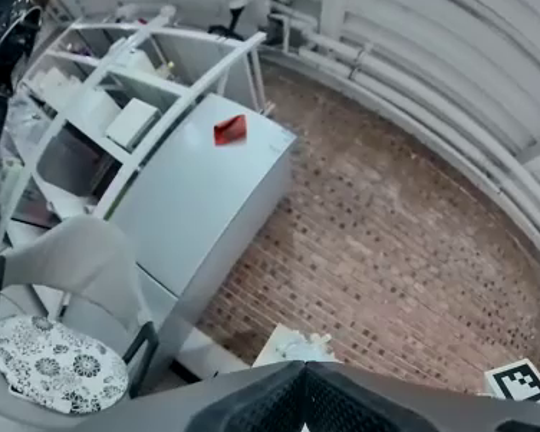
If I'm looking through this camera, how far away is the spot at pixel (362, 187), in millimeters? Somewhere near 1547 mm.
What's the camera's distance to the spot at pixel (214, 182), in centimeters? It's about 95.5 cm away.
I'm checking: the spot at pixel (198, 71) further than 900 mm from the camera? Yes.
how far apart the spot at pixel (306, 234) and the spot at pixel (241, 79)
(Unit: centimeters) Best guess: 114.3 cm.
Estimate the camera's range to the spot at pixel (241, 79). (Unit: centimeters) Estimated at 139.6 cm.
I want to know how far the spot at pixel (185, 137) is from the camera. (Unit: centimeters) The spot at pixel (185, 137) sits about 103.8 cm away.
